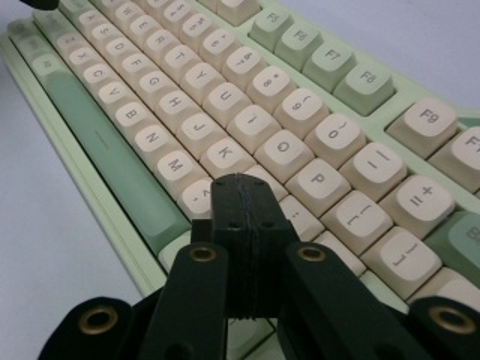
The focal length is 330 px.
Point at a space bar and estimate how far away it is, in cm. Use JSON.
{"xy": [161, 222], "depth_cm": 12.6}
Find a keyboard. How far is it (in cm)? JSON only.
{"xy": [183, 92], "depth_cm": 15.8}
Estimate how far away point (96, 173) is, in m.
0.147
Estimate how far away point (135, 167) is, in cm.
14.1
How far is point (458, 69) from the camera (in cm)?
17.6
